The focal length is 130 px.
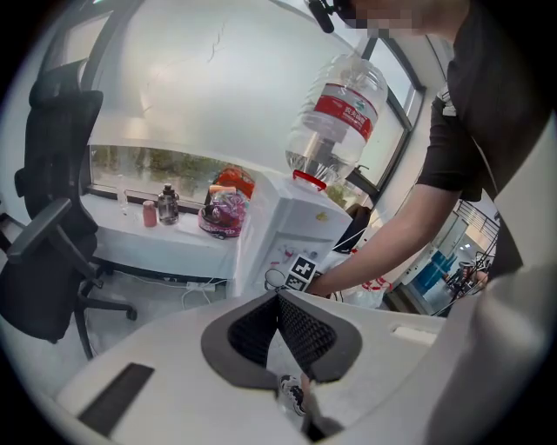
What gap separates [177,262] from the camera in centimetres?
65.8

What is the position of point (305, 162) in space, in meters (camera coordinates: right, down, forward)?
(0.078, -0.179, 0.357)

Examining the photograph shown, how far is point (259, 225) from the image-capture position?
402 mm

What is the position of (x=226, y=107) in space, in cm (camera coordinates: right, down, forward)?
(-29.6, -67.5, 58.5)

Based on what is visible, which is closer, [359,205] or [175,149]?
[175,149]

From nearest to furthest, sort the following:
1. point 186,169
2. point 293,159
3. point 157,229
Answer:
1. point 293,159
2. point 157,229
3. point 186,169

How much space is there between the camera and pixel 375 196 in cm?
123.1

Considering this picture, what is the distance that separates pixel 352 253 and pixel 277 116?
4.029ft

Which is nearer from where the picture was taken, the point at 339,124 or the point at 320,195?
the point at 339,124

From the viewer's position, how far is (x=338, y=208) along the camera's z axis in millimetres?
427

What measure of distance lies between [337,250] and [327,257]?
0.456ft

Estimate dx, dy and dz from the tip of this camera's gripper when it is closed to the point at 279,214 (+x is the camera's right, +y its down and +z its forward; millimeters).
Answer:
(-4, -77, 217)

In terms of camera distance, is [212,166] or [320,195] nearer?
[320,195]

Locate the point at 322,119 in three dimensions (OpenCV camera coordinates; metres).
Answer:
(0.119, -0.280, 0.289)

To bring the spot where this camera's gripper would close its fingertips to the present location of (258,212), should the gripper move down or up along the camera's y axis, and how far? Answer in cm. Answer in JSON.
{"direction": "up", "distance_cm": 9.1}

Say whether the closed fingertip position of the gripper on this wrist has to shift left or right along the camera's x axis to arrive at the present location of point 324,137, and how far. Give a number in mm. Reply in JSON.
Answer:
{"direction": "right", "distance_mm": 117}

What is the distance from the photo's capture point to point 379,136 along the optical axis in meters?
0.868

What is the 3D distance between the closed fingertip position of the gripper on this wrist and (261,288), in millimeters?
465

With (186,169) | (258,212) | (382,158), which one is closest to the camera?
(258,212)

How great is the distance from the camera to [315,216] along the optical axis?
363 mm

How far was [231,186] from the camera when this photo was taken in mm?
709

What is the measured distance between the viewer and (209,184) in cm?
90.1

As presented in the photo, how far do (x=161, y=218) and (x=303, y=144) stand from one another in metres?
0.820

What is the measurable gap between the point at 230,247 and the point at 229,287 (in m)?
0.277

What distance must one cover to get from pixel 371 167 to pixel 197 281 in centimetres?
171.9

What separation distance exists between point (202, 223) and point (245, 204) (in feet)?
0.920

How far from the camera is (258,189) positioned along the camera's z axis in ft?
1.549
